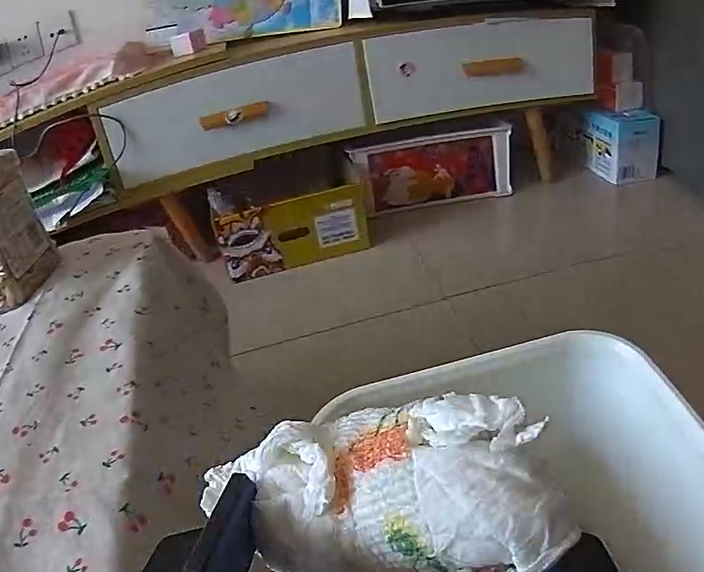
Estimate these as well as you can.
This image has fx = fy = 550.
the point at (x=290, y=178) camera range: 1163mm.
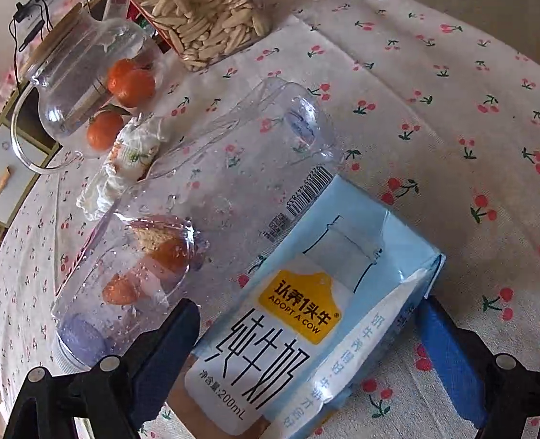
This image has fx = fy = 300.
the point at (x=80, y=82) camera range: 199mm.
